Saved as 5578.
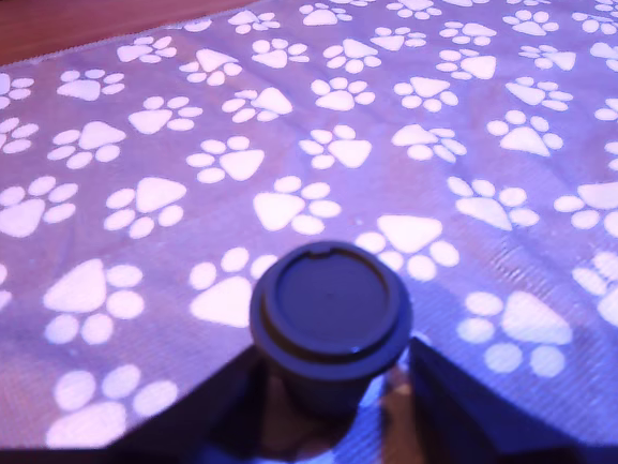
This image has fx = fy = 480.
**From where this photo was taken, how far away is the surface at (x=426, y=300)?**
approximately 6.0 in

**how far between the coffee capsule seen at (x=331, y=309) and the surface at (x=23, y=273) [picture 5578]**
approximately 4.6 in

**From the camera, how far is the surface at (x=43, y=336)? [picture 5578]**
approximately 5.7 in

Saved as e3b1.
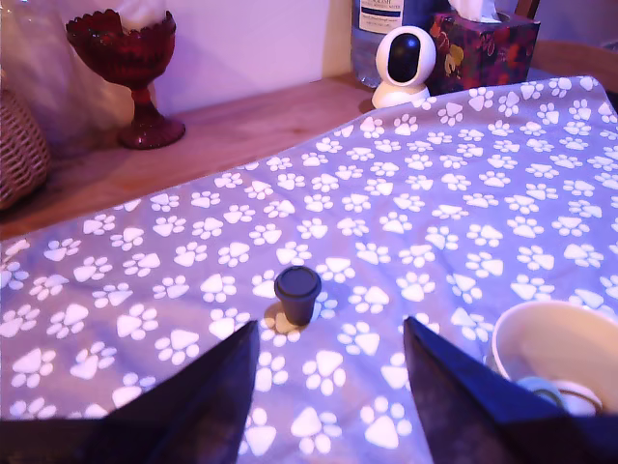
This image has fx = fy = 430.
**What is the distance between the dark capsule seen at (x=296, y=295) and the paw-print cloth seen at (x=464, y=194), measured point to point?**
approximately 10.0 in

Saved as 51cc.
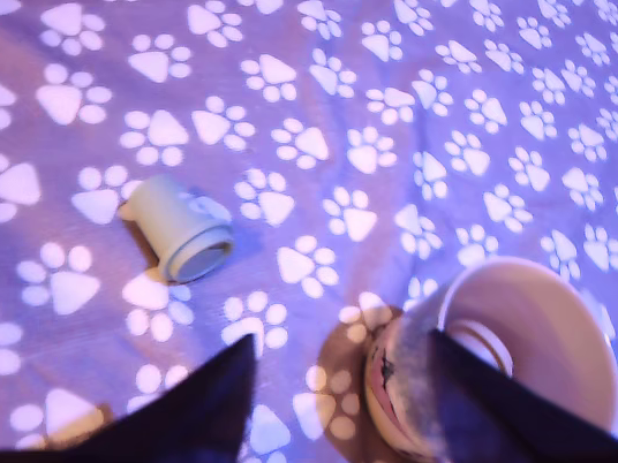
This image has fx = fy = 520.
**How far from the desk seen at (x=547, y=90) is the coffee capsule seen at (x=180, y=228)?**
approximately 12.0 in

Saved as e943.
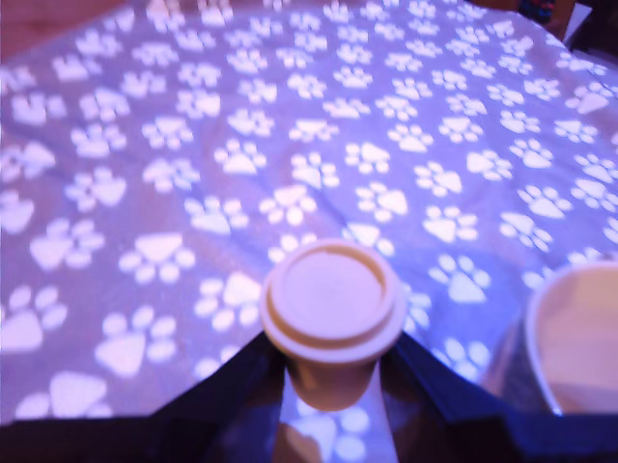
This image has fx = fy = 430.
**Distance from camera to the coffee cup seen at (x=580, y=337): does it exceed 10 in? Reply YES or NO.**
NO

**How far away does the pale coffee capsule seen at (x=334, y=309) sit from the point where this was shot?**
approximately 3.9 in

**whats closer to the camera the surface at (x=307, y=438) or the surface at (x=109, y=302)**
the surface at (x=307, y=438)

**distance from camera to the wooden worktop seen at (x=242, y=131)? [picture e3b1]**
approximately 24.2 in

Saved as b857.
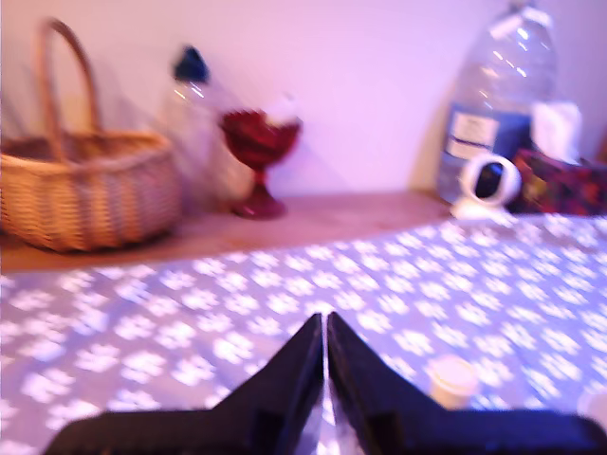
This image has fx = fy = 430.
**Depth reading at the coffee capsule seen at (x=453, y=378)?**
approximately 12.6 in

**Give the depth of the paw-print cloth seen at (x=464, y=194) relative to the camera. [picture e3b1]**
approximately 18.8 in

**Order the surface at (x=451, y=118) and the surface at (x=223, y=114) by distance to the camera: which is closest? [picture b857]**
the surface at (x=223, y=114)

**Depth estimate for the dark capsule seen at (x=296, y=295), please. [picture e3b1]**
approximately 12.6 in

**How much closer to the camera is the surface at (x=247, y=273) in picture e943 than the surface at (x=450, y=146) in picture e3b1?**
13.4 in

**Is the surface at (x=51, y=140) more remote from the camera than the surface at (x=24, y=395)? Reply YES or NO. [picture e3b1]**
YES

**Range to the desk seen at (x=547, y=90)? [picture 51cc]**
approximately 15.2 in

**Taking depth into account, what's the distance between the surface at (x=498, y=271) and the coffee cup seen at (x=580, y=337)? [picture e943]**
approximately 3.0 in

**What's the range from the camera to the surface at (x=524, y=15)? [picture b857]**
approximately 26.8 in

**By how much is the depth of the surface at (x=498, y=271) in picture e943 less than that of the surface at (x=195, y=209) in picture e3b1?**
9.2 in

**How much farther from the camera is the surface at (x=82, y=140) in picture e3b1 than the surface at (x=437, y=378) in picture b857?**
11.1 in

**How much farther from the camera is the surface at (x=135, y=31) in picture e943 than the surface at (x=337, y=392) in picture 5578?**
10.5 in

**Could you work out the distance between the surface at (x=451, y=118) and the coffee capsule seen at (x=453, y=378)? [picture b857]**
approximately 22.3 in

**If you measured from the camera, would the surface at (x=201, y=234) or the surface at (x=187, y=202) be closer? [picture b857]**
the surface at (x=201, y=234)

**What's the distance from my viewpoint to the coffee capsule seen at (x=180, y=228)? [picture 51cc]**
approximately 8.7 in

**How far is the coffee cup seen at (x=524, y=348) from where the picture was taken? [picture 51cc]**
approximately 9.5 in

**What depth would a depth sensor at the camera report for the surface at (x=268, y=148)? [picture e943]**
approximately 11.3 in

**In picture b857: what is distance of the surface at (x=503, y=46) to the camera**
approximately 27.5 in

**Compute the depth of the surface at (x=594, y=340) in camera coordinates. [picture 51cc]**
approximately 8.4 in

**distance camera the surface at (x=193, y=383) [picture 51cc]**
approximately 3.9 in

